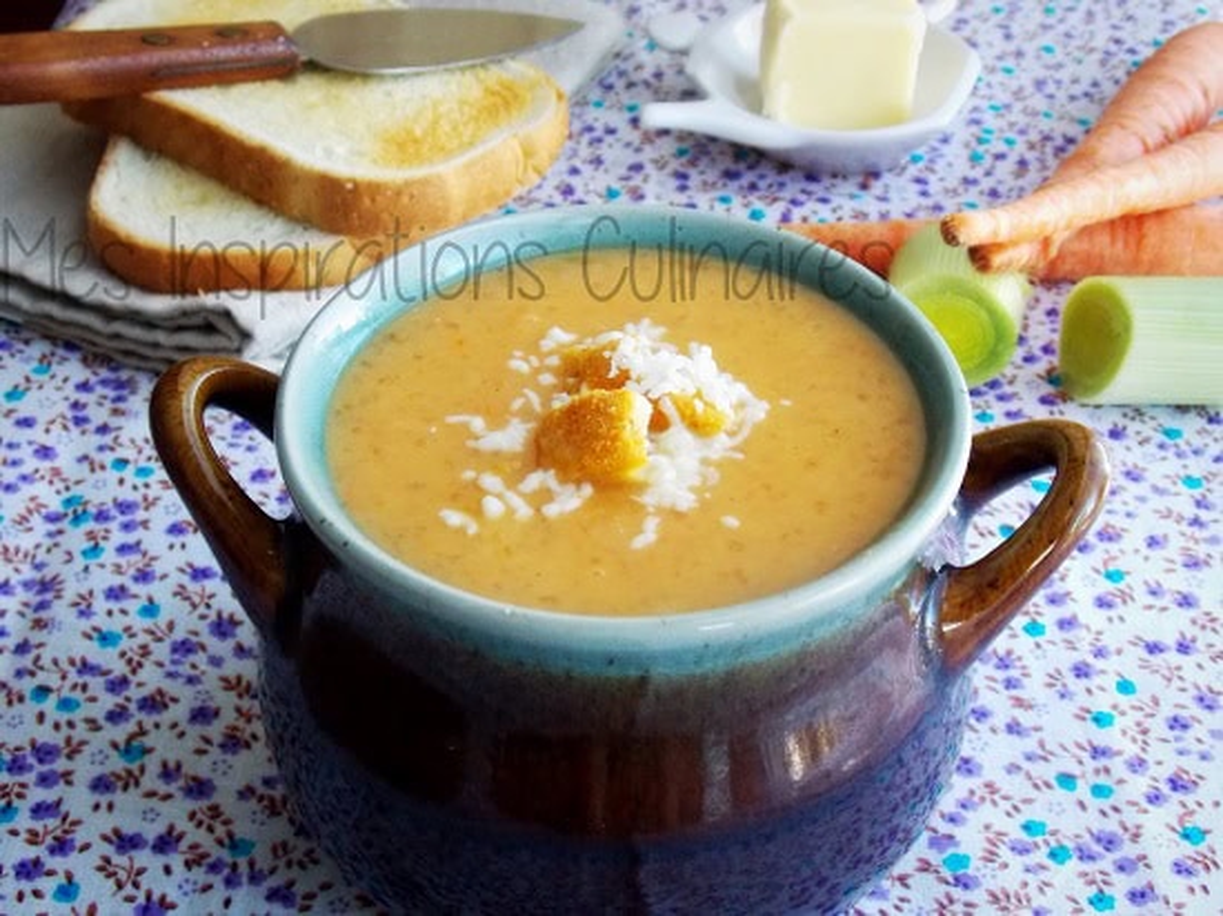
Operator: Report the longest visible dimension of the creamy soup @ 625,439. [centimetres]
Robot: Approx. 10.5 cm.
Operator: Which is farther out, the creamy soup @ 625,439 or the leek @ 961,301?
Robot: The leek.
